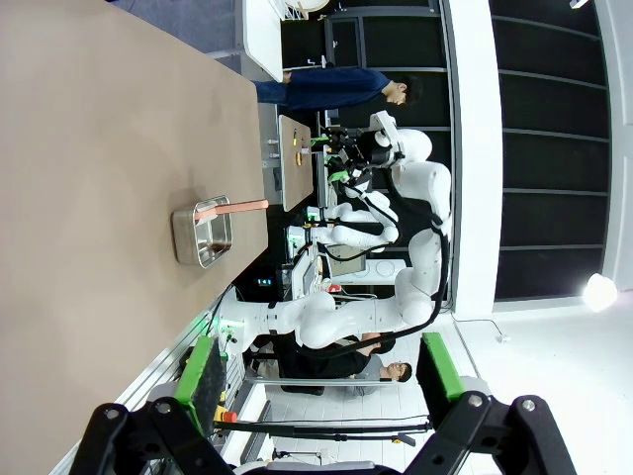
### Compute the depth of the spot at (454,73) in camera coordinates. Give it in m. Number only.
3.63

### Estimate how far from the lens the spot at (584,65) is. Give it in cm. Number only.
316

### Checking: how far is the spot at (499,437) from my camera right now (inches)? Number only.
4

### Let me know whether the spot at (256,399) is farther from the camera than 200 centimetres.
no

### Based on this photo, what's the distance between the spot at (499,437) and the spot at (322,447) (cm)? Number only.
264

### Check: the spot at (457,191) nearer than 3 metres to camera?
no

